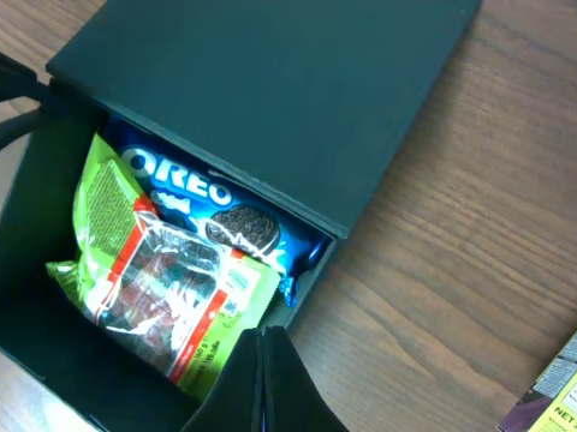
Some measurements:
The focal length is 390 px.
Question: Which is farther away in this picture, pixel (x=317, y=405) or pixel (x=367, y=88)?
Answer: pixel (x=367, y=88)

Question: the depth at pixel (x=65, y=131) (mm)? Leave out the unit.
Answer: 245

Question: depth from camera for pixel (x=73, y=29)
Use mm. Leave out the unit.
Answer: 306

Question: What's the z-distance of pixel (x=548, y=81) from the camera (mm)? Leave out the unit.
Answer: 243

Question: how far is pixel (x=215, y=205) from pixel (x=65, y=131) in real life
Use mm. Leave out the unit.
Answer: 112

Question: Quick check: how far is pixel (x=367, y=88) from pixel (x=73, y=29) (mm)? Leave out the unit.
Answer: 251

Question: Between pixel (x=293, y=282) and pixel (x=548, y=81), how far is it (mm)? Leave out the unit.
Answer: 194

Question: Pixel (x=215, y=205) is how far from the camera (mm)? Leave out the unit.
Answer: 245

